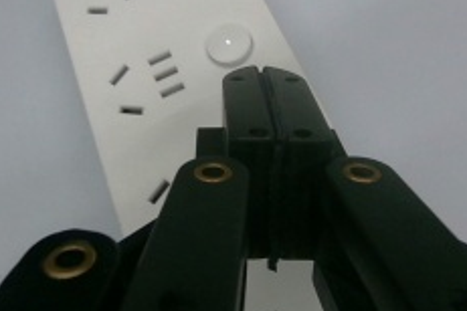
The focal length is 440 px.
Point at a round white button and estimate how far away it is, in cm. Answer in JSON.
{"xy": [227, 43], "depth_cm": 14.5}
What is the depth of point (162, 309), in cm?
5.2
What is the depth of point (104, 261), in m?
0.061
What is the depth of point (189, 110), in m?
0.140
